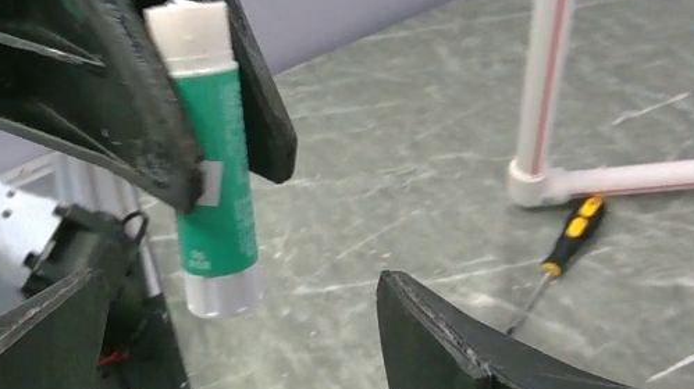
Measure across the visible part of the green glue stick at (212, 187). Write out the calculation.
Actual size ≈ 7.4 cm
Endpoints: (185, 0), (231, 316)
Apparent size = √((231 − 185)² + (316 − 0)²) = 319 px
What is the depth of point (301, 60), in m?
0.797
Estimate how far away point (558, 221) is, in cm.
54.9
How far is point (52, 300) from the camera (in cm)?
11.6
